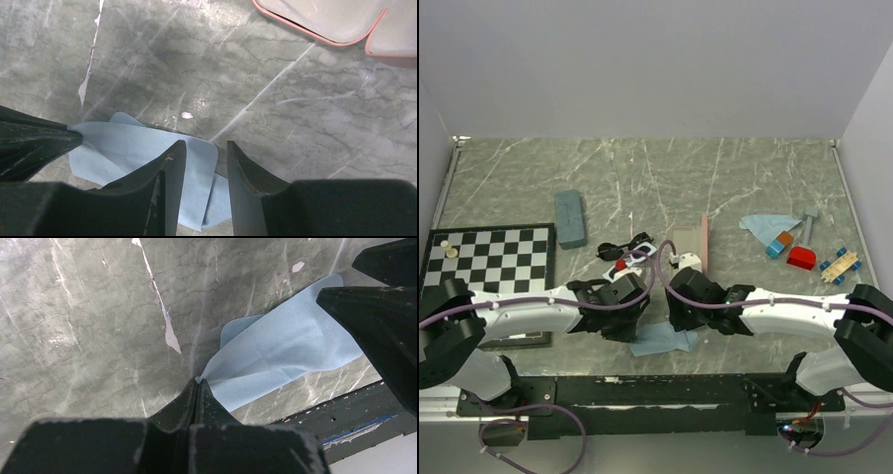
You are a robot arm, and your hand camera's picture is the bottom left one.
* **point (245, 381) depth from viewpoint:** 15.8 centimetres.
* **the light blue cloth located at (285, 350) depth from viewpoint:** 15.1 centimetres.
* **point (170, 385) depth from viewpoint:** 14.8 centimetres.
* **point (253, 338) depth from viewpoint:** 14.3 centimetres.
